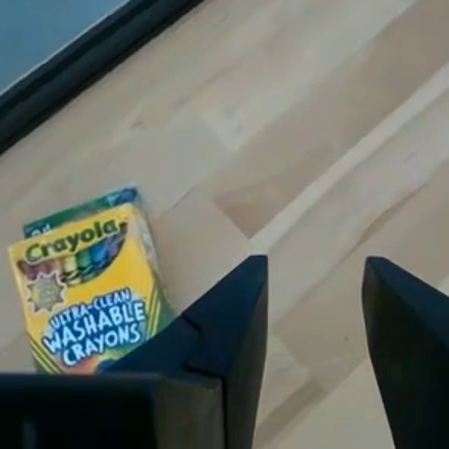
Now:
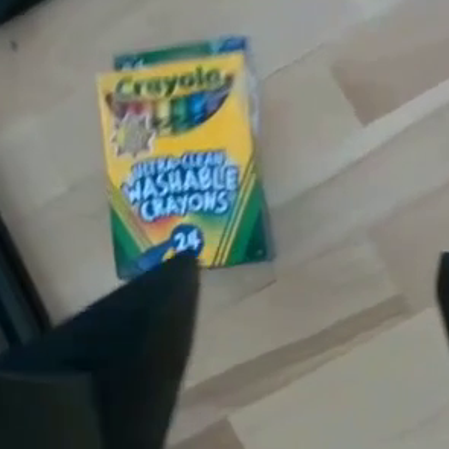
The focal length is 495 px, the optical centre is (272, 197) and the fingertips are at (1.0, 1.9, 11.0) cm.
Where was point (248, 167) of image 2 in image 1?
[152, 297]
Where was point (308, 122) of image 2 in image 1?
[202, 246]
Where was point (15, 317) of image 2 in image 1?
out of view
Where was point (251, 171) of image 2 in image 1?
[156, 299]
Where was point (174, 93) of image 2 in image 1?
[78, 248]
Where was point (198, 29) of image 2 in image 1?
[94, 188]
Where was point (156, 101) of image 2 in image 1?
[62, 258]
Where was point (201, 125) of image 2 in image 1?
[105, 270]
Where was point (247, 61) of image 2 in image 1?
[138, 207]
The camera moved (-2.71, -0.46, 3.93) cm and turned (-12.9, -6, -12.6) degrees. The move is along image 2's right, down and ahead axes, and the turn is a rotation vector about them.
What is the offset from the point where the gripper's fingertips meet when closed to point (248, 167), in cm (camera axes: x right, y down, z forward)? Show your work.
Match in image 1: (152, 297)
Lens distortion: small
With the camera's turn undone = (152, 297) rotated by (12.9, 6, 12.6) degrees = (201, 162)
Disparity in x = 201 - 248 = -47 px
Pixels from centre = 201 - 272 = -71 px
Depth = (focal length * move right - pixels from centre * move ahead) / disparity = (495 * (-2.71) - (-71) * 3.93) / (-47) = (-1341.45 - (-279.03)) / (-47) = -1062.42 / (-47) = 22.6 cm
Right of the camera = (x - centre x) * depth / focal length = (248 - 272) * 22.6 / 495 = -1.1 cm
Down from the camera = (y - centre y) * depth / focal length = (167 - 197) * 22.6 / 495 = -1.4 cm
Offset = (right, down, depth) - fingertips = (-1.1, -1.4, 22.6) - (1.0, 1.9, 11.0) = (-2.1, -3.3, 11.6) cm
Is that point where the fingertips would close? no
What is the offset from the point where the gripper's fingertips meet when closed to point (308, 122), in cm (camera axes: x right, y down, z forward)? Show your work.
Match in image 1: (202, 246)
Lens distortion: small
With the camera's turn undone = (202, 246) rotated by (12.9, 6, 12.6) degrees = (257, 124)
Disparity in x = 257 - 308 = -51 px
Pixels from centre = 257 - 272 = -15 px
Depth = (focal length * move right - pixels from centre * move ahead) / disparity = (495 * (-2.71) - (-15) * 3.93) / (-51) = (-1341.45 - (-58.95)) / (-51) = -1282.5 / (-51) = 25.1 cm
Right of the camera = (x - centre x) * depth / focal length = (308 - 272) * 25.1 / 495 = 1.8 cm
Down from the camera = (y - centre y) * depth / focal length = (122 - 197) * 25.1 / 495 = -3.8 cm
Offset = (right, down, depth) - fingertips = (1.8, -3.8, 25.1) - (1.0, 1.9, 11.0) = (0.8, -5.7, 14.1) cm
Is that point where the fingertips would close? no
